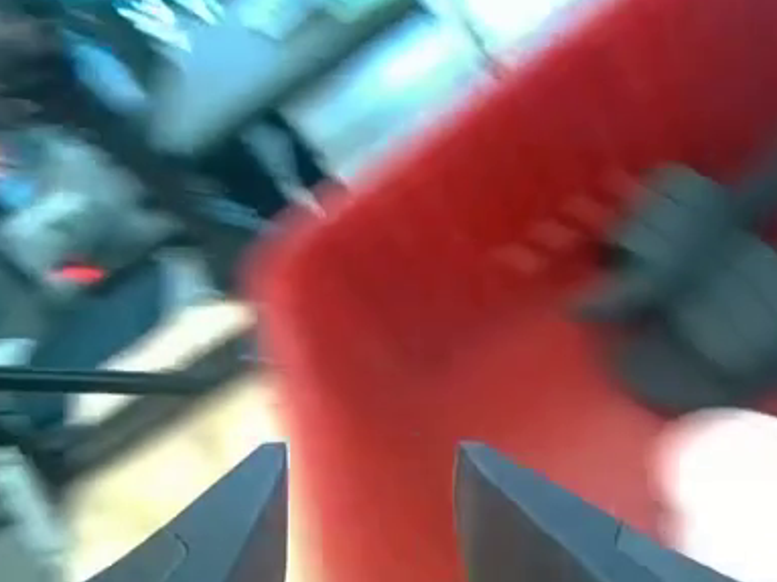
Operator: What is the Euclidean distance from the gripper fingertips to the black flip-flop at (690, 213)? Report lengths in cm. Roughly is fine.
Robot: 43 centimetres
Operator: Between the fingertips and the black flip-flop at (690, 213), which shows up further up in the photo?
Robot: the black flip-flop at (690, 213)
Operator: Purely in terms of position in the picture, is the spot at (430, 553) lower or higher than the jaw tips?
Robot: lower
